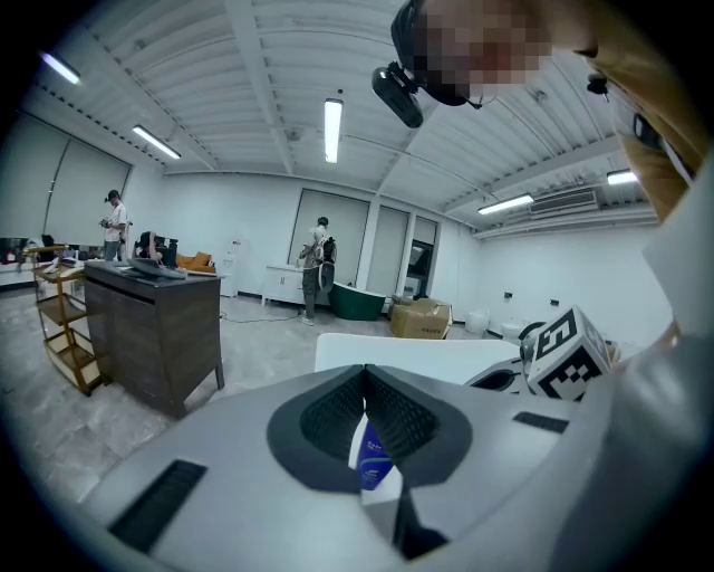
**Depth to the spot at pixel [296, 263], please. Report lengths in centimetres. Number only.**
343.0

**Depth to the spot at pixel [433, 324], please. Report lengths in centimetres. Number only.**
243.9

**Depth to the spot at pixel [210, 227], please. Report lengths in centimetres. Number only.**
289.6

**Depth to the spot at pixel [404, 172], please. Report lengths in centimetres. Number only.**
271.2

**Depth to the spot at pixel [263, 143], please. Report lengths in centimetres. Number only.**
219.0

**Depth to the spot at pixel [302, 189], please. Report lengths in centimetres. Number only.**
330.5

